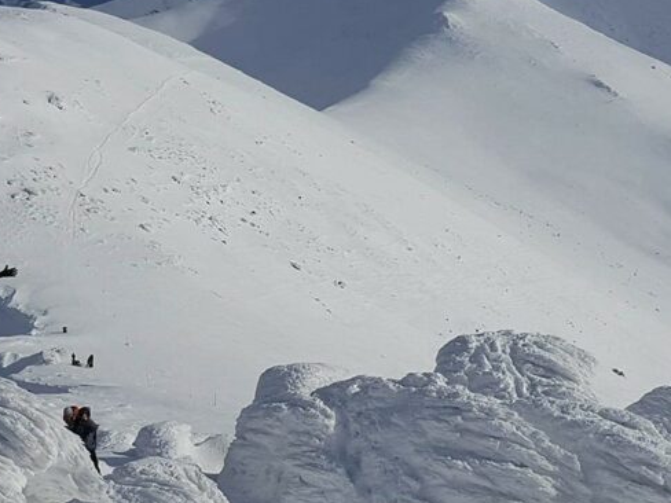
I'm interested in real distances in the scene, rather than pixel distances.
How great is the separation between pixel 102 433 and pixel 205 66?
197ft

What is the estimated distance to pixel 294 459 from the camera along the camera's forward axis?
53.7 ft

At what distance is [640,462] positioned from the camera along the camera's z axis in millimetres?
17109

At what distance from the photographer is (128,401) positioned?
2056 centimetres

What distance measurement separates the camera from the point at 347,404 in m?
17.6

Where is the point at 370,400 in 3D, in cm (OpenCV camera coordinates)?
(48, 218, 1768)

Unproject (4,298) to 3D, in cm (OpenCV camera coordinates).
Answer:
(-780, 112, 2777)

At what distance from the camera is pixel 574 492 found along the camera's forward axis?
16.7 meters

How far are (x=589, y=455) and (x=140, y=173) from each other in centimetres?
2623

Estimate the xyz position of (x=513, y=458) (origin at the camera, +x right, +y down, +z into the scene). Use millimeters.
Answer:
(2383, 2816, 16640)

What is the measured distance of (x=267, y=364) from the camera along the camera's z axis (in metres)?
25.0

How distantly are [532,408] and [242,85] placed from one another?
55.7m

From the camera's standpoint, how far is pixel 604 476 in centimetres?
1698

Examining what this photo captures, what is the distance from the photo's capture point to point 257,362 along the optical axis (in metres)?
25.0

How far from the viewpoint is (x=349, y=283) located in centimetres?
3817
